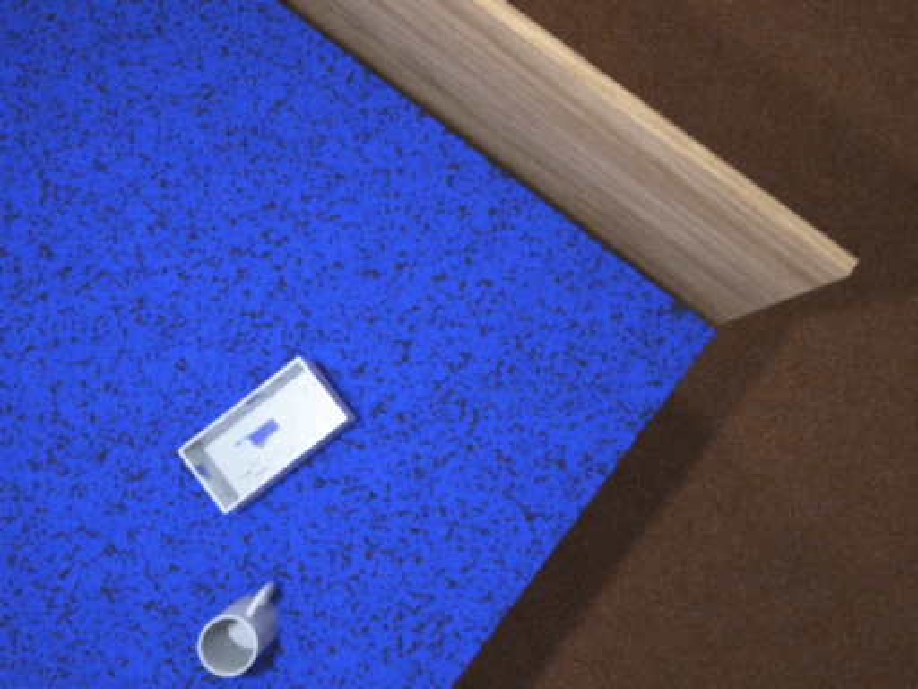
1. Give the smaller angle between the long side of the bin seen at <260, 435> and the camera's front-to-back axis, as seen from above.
~51°
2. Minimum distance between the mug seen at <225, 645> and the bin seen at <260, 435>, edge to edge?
~4.0 inches
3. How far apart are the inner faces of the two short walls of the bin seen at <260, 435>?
~7.2 inches
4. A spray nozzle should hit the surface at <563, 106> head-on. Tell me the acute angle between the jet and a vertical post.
~90°
